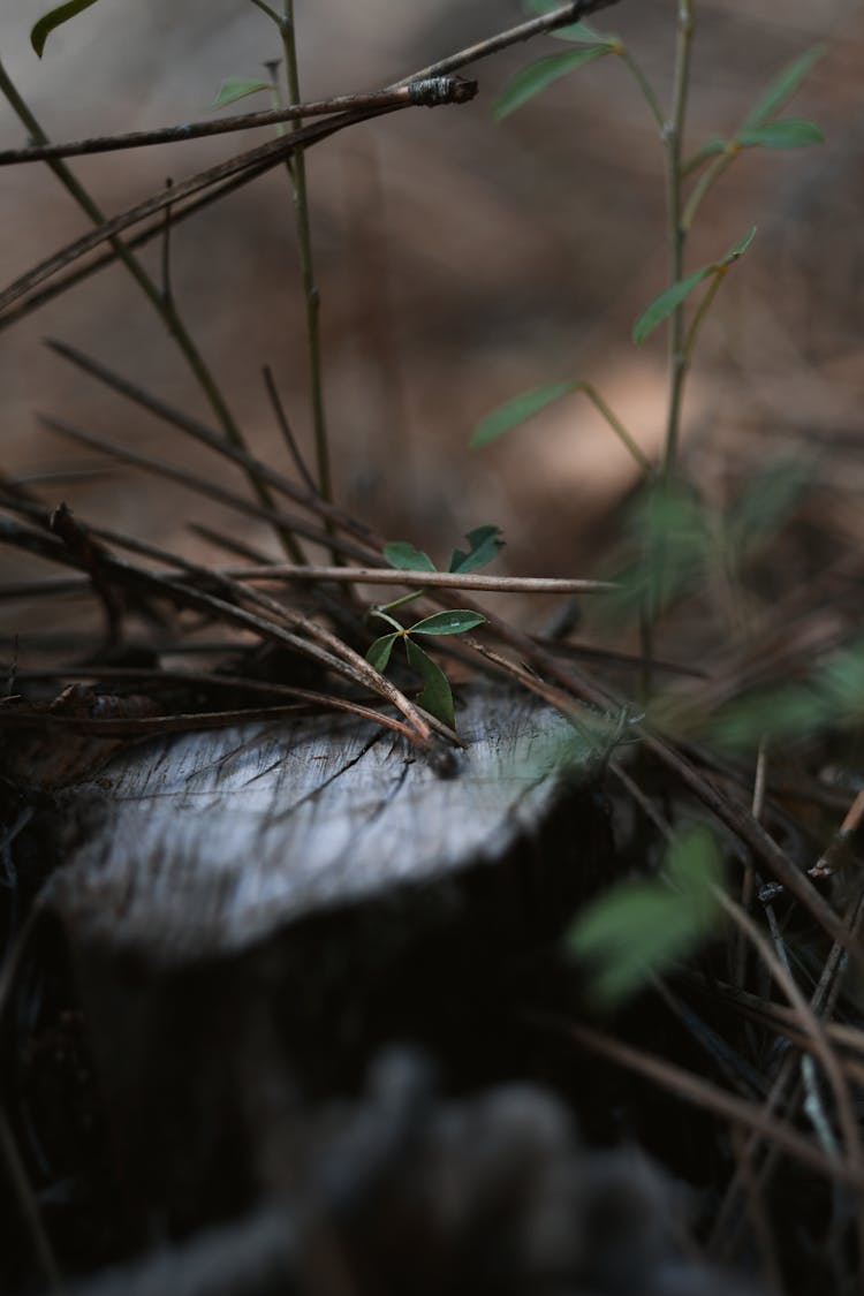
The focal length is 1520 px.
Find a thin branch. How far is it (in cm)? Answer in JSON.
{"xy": [416, 578], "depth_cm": 33.2}
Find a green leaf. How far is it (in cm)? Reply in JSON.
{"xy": [649, 921], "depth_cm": 24.5}
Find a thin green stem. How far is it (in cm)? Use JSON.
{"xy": [703, 312], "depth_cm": 32.7}
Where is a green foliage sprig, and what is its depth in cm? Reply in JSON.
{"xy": [434, 622], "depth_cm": 31.1}
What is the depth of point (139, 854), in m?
0.273
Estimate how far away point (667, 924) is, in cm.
24.5
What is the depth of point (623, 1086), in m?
0.276
